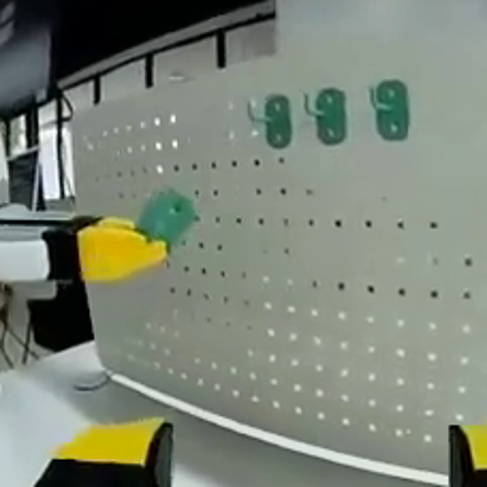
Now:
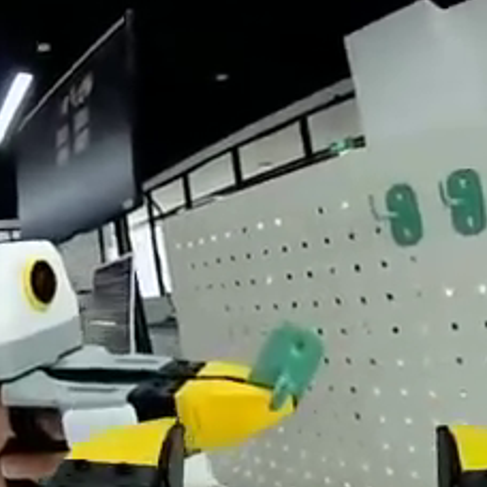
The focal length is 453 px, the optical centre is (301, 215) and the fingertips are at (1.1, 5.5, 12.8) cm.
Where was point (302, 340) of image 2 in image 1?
[180, 204]
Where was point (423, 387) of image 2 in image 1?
[283, 276]
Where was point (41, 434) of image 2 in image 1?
out of view
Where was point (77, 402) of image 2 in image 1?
[4, 236]
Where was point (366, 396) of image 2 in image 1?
[233, 281]
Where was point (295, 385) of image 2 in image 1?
[169, 235]
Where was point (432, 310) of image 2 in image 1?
[293, 208]
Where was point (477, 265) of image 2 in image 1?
[335, 173]
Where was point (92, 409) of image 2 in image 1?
[15, 242]
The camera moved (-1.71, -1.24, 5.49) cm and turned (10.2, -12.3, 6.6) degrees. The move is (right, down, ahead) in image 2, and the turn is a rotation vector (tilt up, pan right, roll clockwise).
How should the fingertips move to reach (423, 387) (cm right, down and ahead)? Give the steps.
In image 1: (283, 276)
Lens distortion: too large to triangulate
Depth ≈ 31.8 cm
Right of the camera ≈ 9.3 cm
Down from the camera ≈ 13.1 cm
From the fingertips = (right, down, depth) - fingertips = (9.3, 13.1, 31.8) - (1.1, 5.5, 12.8) = (8.2, 7.6, 19.0) cm
If I closed now, would that point be between the fingertips? no
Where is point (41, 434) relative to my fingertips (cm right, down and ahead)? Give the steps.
In image 1: out of view, so can't triangulate
Depth ≈ 16.4 cm
Right of the camera ≈ -11.9 cm
Down from the camera ≈ 10.0 cm
From the fingertips = (right, down, depth) - fingertips = (-11.9, 10.0, 16.4) - (1.1, 5.5, 12.8) = (-13.0, 4.5, 3.6) cm
If I closed now, would that point be between the fingertips? no
